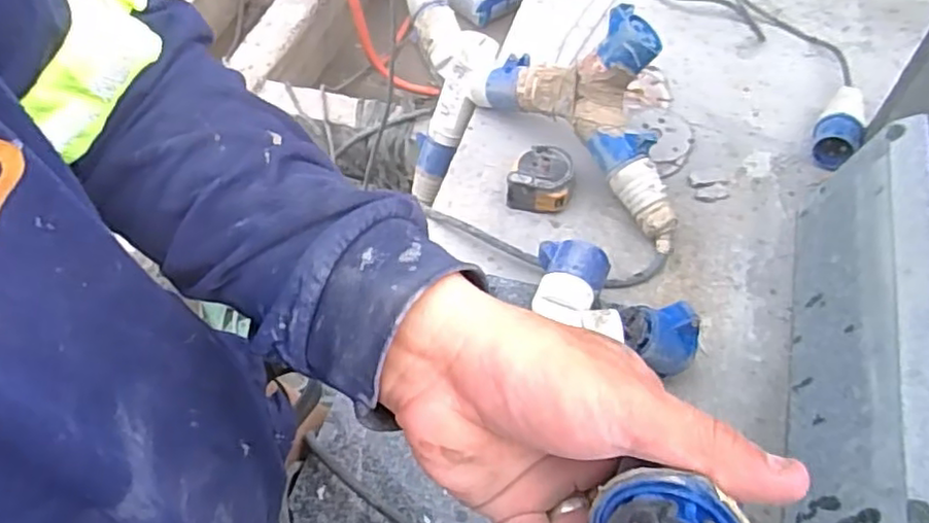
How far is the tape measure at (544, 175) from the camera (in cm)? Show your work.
Edges: (539, 145), (539, 213)
Real span ≈ 7.5 cm
Span in pixels = 213 − 145 = 68 px
Focal length ≈ 670 px
Distance = focal length × real span ÷ span in pixels = 670 × 7.5 ÷ 68 = 73.9 cm
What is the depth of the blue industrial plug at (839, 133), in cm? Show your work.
Edges: (860, 90), (820, 168)
Real span ≈ 9.7 cm
Span in pixels = √((860 − 820)² + (168 − 90)²) = 88 px
Distance = focal length × real span ÷ span in pixels = 670 × 9.7 ÷ 88 = 73.9 cm
